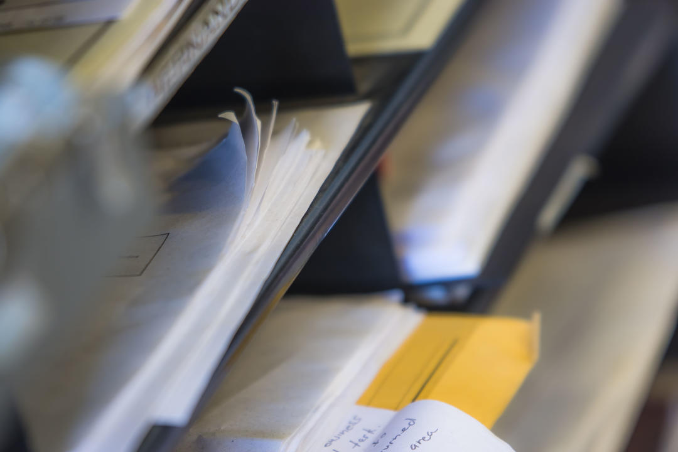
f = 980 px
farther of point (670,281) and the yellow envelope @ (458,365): point (670,281)
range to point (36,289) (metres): 0.683
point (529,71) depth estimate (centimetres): 112.0
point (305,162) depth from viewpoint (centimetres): 79.9
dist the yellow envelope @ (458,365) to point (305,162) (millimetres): 242
